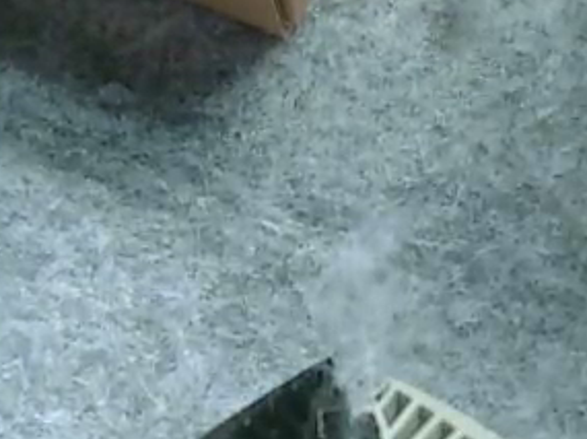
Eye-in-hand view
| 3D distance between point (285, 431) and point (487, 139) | 3 inches |
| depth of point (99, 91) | 8 inches |
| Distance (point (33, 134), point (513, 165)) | 4 inches |
